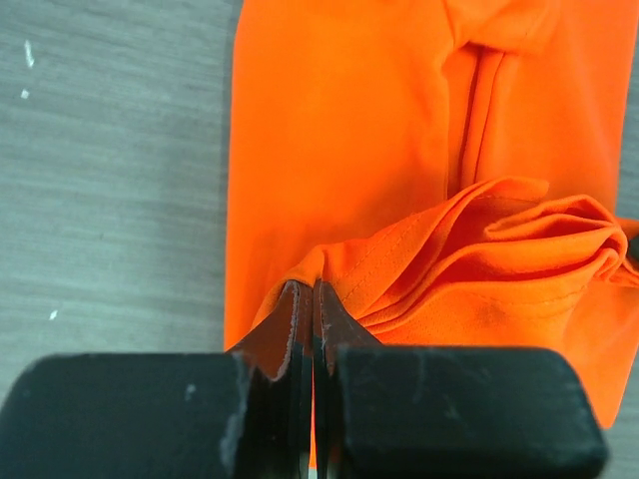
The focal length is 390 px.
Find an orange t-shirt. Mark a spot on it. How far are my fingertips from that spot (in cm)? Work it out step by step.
Where the fingertips would meet: pixel (311, 289), depth ~ 14.9 cm
Orange t-shirt: pixel (426, 147), depth ~ 19.6 cm
Ahead = object depth - fingertip depth = 19.6 - 14.9 = 4.7 cm
Right of the fingertips ~ 5.6 cm
Down from the fingertips ~ -6.5 cm
Straight-line distance = sqrt(ahead**2 + right**2 + down**2) = sqrt(4.7**2 + 5.6**2 + (-6.5)**2) = 9.8 cm
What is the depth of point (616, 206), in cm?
23.4
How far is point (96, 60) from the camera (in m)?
0.179
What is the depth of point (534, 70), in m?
0.203
